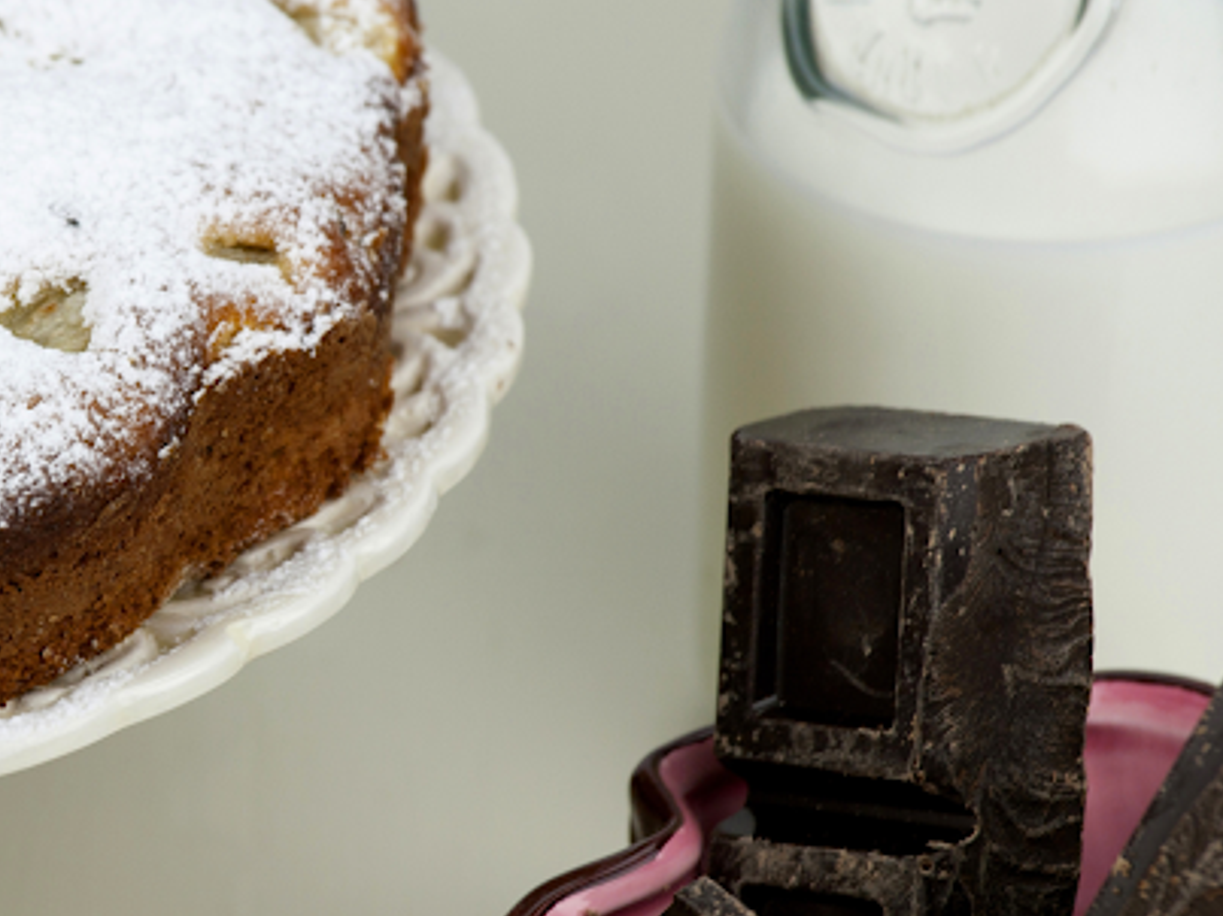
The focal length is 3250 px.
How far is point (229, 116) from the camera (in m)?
0.448
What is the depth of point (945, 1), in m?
0.478
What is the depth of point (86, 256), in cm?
42.2
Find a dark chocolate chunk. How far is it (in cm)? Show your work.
Position in the image: (914, 611)
Endpoints: (799, 417), (1060, 865)
Size in the image = sqrt((1060 - 799)**2 + (865 - 417)**2) = 518 px
Real size ~ 6.0 cm
Distance = focal length * real size / size in the image = 3250 * 6.0 / 518 = 37.6 cm
